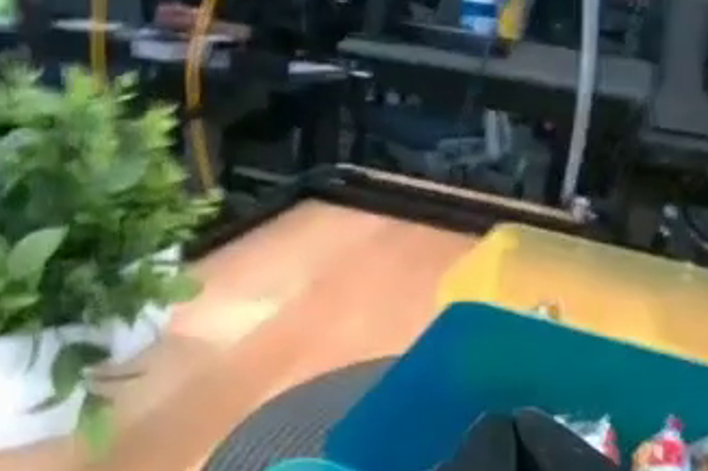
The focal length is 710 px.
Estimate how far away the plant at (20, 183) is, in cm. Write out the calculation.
Actual size ≈ 12.8 cm
Endpoints: (18, 332), (23, 68)
Size in the image = √((23 - 18)² + (332 - 68)²) = 264 px
Depth = focal length × actual size / size in the image = 710 × 12.8 / 264 = 34.4 cm
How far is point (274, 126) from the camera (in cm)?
224.4
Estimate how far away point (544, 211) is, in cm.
86.4
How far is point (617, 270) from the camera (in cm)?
58.4
